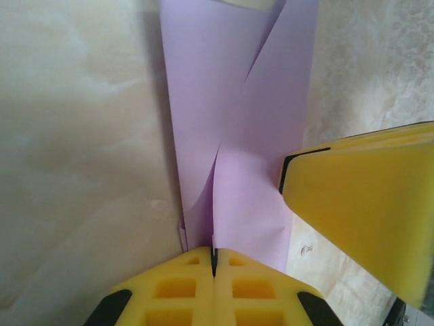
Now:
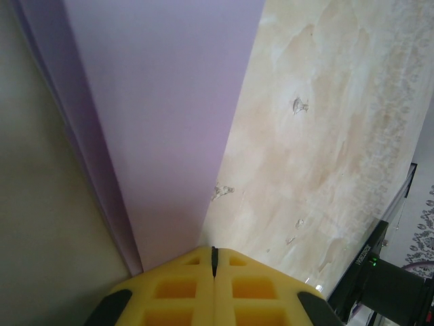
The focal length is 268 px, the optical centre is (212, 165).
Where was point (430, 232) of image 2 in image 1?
out of view
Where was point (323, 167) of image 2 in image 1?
[329, 280]
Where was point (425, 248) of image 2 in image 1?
out of view
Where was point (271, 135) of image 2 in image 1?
hidden
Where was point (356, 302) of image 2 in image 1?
out of view
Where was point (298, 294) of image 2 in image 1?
on the gripper
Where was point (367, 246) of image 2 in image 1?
out of view
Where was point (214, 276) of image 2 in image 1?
on the gripper
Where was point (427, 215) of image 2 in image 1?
out of view
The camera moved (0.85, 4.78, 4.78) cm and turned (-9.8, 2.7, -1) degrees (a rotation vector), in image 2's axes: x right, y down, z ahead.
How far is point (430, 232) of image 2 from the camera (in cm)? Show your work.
Same point in image 1: out of view, so can't triangulate
Estimated depth ~ 55.3 cm
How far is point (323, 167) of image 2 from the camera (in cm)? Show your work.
Same point in image 1: (329, 280)
Lens distortion: small
Without the rotation = (329, 280) rotated by (9.8, -2.7, 1) degrees = (307, 229)
Disparity in y = 229 - 167 = 62 px
Pixels from centre = 229 - 165 = 64 px
Depth = (focal length * move down - pixels from centre * move ahead) / disparity = (268 * 4.78 - 64 * 4.78) / 62 = (1281.04 - 305.92) / 62 = 975.12 / 62 = 15.7 cm
